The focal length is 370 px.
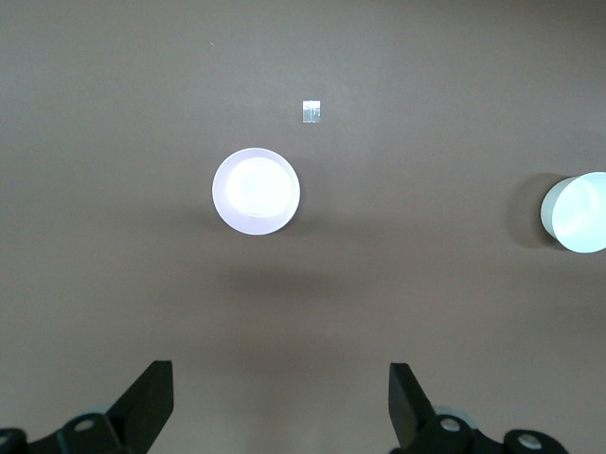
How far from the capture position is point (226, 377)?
2.023ft

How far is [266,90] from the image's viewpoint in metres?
0.517

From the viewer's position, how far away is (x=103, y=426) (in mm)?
103

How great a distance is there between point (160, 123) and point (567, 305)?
0.708m

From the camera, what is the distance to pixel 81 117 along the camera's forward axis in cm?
51.7

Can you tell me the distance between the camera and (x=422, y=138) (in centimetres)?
53.8

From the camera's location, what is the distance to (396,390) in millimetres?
137

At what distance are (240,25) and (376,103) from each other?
0.216 m

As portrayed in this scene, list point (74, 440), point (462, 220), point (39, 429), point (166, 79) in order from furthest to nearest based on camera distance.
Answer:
point (39, 429) → point (462, 220) → point (166, 79) → point (74, 440)

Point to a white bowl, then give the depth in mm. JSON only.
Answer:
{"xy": [578, 213], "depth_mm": 553}

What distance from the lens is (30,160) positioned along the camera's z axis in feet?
1.731

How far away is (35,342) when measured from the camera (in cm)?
59.1

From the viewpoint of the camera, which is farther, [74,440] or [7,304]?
[7,304]

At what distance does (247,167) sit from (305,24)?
213mm

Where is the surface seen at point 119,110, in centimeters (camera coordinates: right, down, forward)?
(-26.4, -17.2, 51.7)

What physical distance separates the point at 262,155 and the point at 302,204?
0.093 metres

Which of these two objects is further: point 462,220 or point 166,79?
point 462,220

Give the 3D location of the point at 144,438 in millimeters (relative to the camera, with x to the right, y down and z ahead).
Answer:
(-55, 71, 124)
